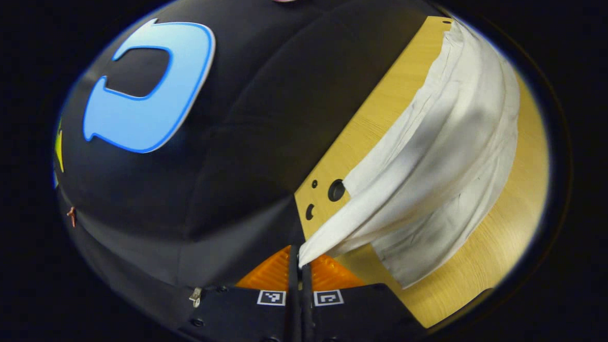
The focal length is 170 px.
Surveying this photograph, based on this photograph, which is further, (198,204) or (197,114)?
(198,204)

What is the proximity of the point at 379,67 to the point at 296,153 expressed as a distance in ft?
1.09

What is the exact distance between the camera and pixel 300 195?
0.48 m

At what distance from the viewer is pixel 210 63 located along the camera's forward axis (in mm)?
175

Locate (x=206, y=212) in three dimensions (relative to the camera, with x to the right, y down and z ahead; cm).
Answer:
(-25.7, 12.4, 37.2)

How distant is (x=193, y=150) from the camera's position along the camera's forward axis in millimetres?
265

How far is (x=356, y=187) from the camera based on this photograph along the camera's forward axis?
30.7cm

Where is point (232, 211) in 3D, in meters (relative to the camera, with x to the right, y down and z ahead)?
(-0.198, 0.127, 0.415)

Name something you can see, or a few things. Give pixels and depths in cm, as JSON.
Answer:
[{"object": "wooden table", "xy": [379, 122], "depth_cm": 32.6}]

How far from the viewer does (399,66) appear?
305 mm

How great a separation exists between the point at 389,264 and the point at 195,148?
401mm

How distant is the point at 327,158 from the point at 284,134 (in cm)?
15.0

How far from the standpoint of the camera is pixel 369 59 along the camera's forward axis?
0.28 m

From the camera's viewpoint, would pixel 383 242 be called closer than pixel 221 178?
Yes

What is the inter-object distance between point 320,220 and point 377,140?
0.23 metres

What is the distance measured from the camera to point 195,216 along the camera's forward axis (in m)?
0.36

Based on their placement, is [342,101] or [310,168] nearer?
[342,101]

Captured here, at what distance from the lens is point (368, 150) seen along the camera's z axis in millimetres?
324
